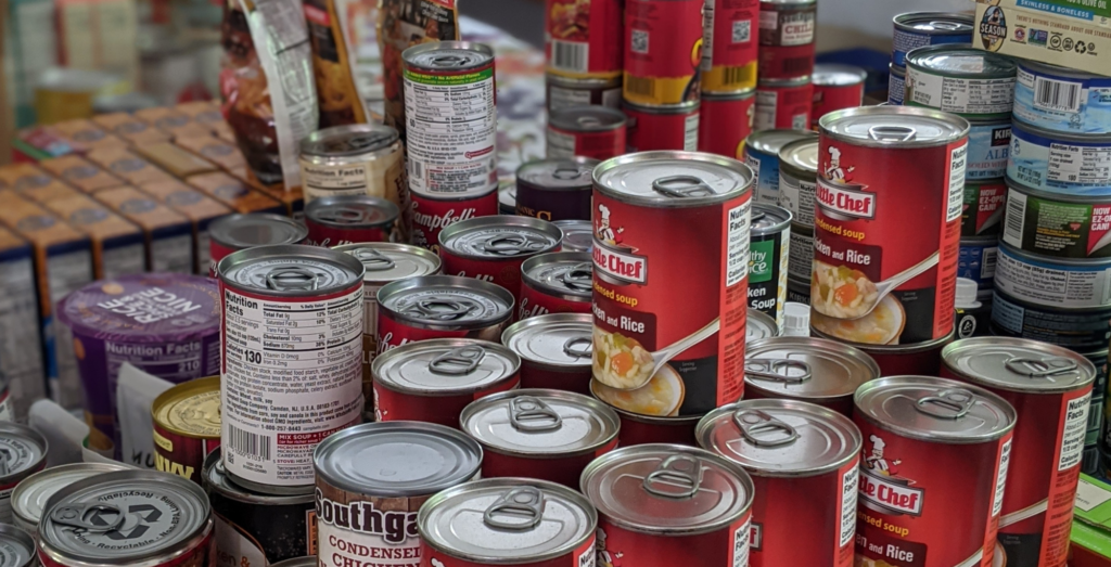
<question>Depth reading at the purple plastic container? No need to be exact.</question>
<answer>1.08 meters, roughly.</answer>
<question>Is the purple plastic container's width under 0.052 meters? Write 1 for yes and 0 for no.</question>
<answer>0</answer>
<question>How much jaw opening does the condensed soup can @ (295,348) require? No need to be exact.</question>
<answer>Just about 0.06 meters.</answer>
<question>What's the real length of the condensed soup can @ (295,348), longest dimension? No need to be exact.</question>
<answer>0.11 meters end to end.</answer>
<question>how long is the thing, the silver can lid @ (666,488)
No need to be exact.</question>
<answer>Looks like 0.07 meters.</answer>
